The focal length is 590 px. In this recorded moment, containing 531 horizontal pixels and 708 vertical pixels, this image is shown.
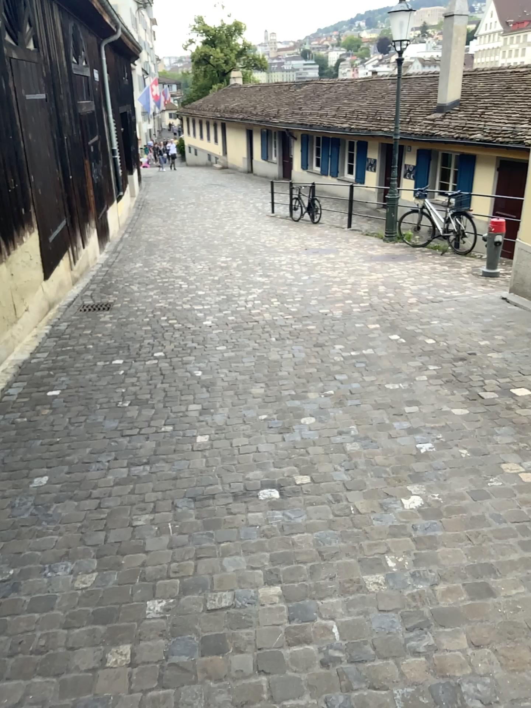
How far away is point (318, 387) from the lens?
414 cm

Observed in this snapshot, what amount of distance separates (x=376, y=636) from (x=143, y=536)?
109 cm

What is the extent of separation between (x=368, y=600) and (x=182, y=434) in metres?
1.72

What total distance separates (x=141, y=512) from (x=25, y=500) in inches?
24.9

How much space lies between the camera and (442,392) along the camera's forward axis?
388 cm

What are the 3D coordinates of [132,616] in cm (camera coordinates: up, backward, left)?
(-95, -209, 46)

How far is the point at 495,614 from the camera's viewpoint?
6.52 ft

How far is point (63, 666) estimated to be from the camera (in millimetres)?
1896

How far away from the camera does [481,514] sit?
99.6 inches

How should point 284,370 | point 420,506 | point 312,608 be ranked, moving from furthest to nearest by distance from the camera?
point 284,370 → point 420,506 → point 312,608

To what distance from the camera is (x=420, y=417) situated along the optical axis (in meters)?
3.54

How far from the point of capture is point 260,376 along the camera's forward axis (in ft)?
14.4

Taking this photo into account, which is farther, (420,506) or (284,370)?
(284,370)

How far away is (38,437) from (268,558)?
1.96 m

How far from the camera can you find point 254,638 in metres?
1.96

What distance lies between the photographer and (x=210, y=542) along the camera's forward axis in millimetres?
2480

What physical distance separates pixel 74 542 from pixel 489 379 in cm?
285

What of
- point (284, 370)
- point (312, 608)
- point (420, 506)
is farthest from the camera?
point (284, 370)

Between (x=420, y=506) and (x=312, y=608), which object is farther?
(x=420, y=506)

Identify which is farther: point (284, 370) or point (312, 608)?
point (284, 370)

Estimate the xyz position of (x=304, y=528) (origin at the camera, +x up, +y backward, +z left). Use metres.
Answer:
(-0.78, -2.53, -0.17)

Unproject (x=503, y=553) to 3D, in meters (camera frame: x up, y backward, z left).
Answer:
(-0.80, -2.28, -0.92)

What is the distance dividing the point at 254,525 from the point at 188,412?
1399 mm
